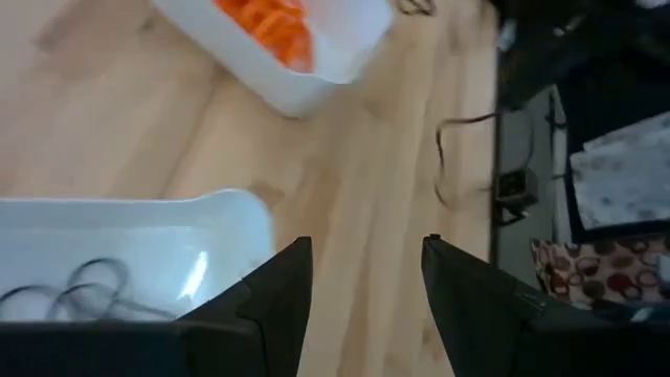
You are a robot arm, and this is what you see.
What is the Euclidean distance between the surface at (96, 89) and the surface at (479, 240)?
[1] 163 centimeters
[2] 105 centimeters
[3] 43 centimeters
[4] 67 centimeters
Answer: 3
Depth check: which is nearer the camera, the surface at (479, 240) or the surface at (491, 81)?
[1] the surface at (491, 81)
[2] the surface at (479, 240)
Answer: 2
The surface at (491, 81) from the surface at (541, 61), distance?
[1] 21 centimeters
[2] 38 centimeters
Answer: 2
